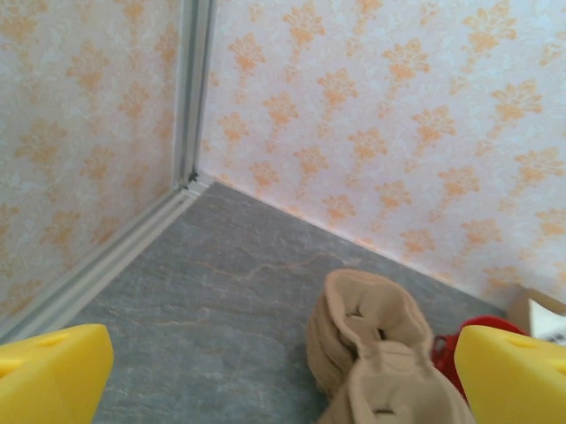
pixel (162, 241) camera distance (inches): 19.5
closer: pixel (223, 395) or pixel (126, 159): pixel (223, 395)
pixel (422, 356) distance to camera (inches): 12.1
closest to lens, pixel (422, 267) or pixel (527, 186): pixel (527, 186)
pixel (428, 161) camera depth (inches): 19.7
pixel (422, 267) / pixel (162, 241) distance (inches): 16.7
